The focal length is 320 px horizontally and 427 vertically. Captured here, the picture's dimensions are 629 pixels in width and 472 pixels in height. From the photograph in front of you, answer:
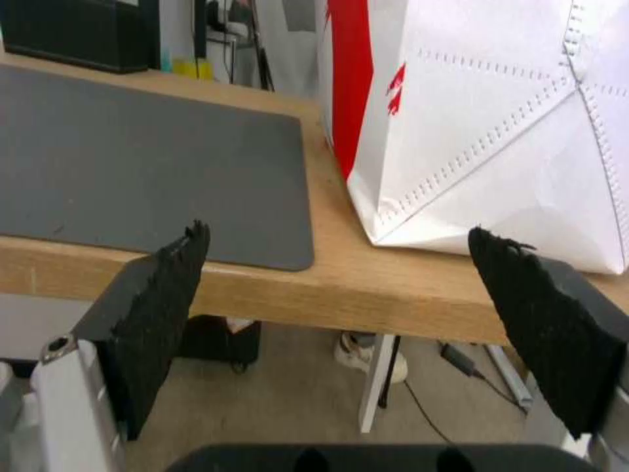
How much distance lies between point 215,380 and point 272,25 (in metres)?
1.915

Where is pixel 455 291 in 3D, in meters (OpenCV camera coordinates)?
(0.080, 0.023, 0.183)

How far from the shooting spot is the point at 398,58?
0.182m

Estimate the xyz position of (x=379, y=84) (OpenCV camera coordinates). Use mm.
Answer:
(39, -68, 195)

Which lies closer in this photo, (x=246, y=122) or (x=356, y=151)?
(x=356, y=151)

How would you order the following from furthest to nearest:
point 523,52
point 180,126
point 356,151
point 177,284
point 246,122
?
point 246,122, point 180,126, point 356,151, point 523,52, point 177,284

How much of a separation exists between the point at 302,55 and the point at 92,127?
228.4 cm

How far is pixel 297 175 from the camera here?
295 mm

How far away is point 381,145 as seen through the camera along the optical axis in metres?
0.196

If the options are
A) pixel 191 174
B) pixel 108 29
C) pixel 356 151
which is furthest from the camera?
pixel 108 29

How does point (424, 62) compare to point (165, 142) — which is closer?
point (424, 62)

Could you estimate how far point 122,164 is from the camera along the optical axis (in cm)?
25.7

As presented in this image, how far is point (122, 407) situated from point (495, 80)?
0.664ft

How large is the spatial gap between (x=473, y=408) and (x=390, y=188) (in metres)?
1.314

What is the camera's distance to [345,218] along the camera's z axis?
23.6cm

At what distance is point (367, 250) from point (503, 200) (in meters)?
0.085

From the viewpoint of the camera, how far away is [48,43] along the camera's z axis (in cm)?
56.5

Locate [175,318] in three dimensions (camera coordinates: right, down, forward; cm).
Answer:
(-4.2, 1.9, 9.9)

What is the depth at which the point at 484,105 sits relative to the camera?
7.17 inches

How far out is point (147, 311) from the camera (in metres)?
0.084

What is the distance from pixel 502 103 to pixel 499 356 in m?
1.513

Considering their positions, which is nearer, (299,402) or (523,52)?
(523,52)

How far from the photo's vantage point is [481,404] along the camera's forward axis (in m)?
1.278
